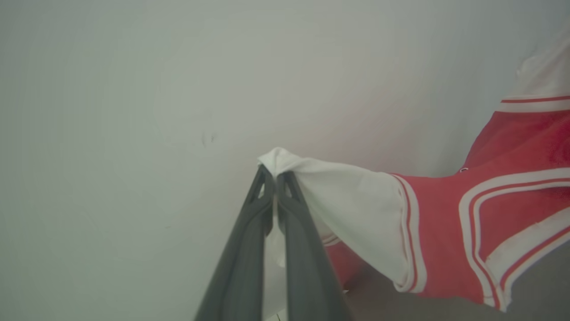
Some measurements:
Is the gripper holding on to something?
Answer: Yes, it is
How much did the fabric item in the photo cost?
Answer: Can't tell from the photo
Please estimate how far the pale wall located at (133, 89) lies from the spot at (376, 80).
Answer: Straight line: 31cm.
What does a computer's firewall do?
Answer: It monitors network traffic and blocks connections that aren't allowed.
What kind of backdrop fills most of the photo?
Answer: A plain, pale surface
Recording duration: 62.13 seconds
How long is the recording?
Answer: 62.13 seconds
